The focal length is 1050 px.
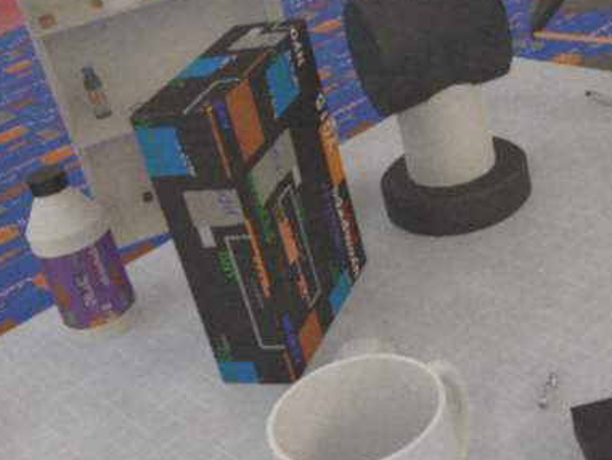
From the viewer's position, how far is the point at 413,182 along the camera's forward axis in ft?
2.938

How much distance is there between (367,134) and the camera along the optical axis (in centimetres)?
110.1

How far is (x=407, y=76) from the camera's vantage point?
808 mm

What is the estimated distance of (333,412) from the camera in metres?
0.570

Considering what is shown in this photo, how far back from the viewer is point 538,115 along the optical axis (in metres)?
1.038

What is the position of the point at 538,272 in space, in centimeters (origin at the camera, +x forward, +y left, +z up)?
(78.9, -17.7, -3.2)

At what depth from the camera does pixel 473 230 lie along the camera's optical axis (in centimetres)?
86.2

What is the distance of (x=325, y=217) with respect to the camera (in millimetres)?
794

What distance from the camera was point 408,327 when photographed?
770mm

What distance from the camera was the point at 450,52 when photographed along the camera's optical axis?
80.9 centimetres
